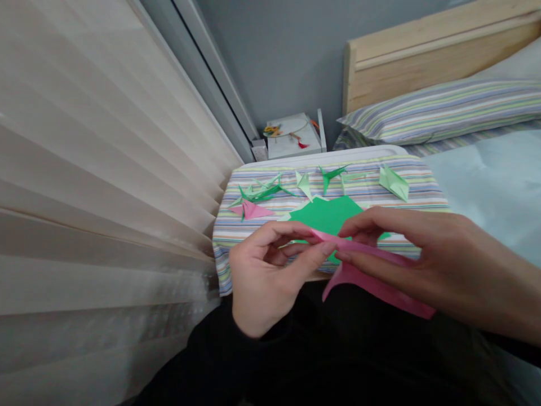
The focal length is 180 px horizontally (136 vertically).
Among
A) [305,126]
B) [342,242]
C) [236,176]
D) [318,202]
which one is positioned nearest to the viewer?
[342,242]

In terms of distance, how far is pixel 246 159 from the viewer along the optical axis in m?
0.905

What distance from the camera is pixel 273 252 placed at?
0.608 feet

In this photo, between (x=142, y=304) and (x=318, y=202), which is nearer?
(x=142, y=304)

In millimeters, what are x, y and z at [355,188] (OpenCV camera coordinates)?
(200, -46, 418)

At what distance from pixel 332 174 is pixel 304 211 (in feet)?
0.475

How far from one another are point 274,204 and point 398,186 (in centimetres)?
27.2

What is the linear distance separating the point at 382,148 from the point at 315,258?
528 mm

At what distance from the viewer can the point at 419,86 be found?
35.61 inches

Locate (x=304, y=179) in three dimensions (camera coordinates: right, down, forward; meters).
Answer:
(0.082, -0.075, 0.428)

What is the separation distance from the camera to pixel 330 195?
16.67 inches

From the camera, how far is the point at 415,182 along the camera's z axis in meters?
0.383

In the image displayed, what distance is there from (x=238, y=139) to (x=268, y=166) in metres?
0.413

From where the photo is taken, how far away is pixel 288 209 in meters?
0.417

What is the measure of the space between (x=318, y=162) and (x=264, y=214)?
0.268 m

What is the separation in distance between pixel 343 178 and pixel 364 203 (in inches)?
3.85

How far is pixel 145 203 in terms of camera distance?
0.915ft

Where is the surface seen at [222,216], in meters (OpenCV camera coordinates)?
(-0.125, 0.045, 0.467)

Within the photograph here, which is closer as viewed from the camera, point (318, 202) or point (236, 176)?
point (318, 202)

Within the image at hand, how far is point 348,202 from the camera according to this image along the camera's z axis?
398 mm

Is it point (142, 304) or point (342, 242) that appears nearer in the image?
point (342, 242)

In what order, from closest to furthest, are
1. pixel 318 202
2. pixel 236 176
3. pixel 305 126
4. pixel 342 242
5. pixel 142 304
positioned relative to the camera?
pixel 342 242 → pixel 142 304 → pixel 318 202 → pixel 236 176 → pixel 305 126

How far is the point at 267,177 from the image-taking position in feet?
1.699
